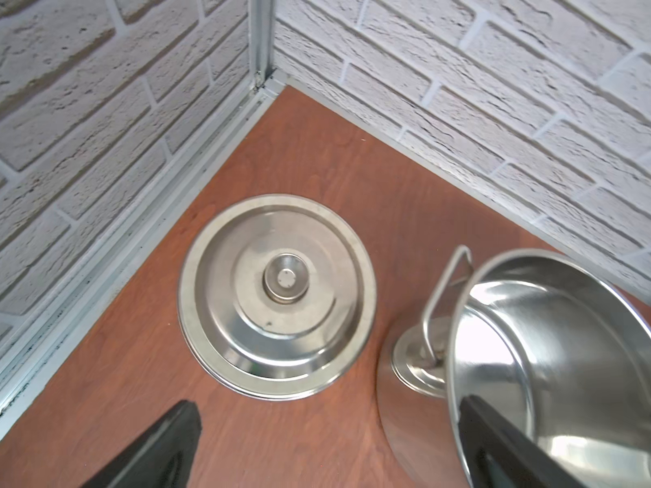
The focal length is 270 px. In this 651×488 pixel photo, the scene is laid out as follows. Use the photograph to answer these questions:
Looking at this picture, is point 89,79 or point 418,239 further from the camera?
point 418,239

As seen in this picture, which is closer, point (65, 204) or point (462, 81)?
point (65, 204)

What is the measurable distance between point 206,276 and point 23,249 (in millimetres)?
175

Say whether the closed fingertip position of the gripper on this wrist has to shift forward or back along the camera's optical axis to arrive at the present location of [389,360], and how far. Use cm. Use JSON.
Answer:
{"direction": "forward", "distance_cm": 22.2}

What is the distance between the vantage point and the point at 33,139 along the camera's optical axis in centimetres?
24.8

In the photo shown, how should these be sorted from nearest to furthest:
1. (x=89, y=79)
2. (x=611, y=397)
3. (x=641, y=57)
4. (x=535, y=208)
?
(x=89, y=79)
(x=611, y=397)
(x=641, y=57)
(x=535, y=208)

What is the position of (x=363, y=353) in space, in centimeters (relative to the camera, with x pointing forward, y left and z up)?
(36.3, -5.1, -13.8)

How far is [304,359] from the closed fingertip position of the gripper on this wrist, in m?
0.256

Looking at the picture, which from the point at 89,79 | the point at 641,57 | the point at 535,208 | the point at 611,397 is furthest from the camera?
the point at 535,208

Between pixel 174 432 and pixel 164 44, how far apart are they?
397mm

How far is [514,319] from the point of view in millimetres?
354

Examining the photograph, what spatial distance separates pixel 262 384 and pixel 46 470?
0.651ft

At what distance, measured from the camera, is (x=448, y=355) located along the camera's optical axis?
20.6 cm

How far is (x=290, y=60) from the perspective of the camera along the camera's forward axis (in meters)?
0.510

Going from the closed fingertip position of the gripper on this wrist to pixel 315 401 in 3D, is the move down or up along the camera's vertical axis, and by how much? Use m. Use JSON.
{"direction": "down", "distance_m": 0.128}

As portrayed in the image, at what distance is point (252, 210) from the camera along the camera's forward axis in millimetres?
394

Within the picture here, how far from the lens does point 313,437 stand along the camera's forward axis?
31.8cm

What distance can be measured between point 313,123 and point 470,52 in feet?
0.832

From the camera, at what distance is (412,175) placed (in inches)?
19.60

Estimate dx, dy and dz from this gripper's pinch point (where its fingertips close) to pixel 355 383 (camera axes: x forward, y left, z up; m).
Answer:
(0.254, -0.036, -0.116)

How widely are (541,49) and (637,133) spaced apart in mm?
186

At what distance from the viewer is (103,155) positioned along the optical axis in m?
0.323

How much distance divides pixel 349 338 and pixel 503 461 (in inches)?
11.72

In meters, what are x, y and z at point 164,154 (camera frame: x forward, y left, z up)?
(0.422, 0.243, 0.126)

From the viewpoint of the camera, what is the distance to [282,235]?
1.263ft

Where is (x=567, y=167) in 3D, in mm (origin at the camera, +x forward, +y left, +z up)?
(446, -403, 119)

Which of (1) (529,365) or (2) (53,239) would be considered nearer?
(2) (53,239)
